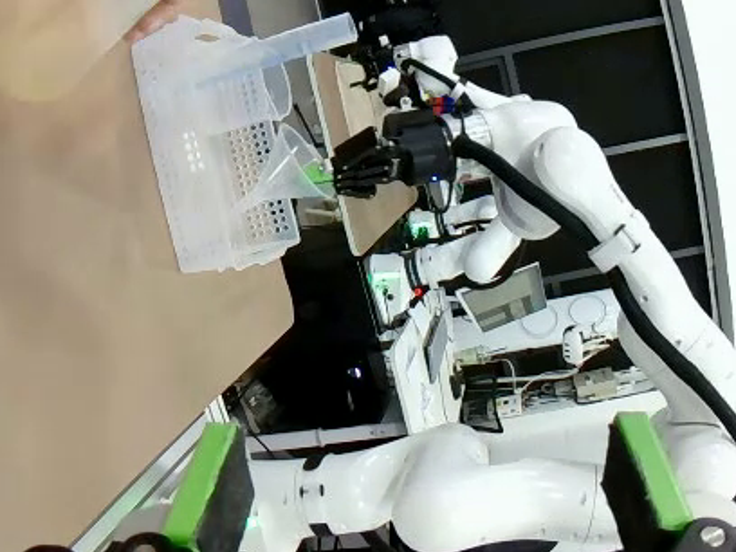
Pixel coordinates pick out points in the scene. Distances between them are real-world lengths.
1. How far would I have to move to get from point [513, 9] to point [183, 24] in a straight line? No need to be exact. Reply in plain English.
It's about 15 ft.
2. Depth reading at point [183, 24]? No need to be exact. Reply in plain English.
It's about 2 ft away.
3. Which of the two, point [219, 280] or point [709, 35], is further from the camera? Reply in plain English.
Point [709, 35] lies farther out.
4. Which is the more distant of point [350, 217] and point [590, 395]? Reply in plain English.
Point [590, 395] is more distant.
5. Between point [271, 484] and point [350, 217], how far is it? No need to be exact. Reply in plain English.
Roughly 4 ft.
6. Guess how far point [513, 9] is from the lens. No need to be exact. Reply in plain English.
15 ft.
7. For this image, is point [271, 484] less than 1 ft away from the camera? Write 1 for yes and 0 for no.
0
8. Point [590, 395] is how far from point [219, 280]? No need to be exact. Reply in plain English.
That's roughly 14 ft.
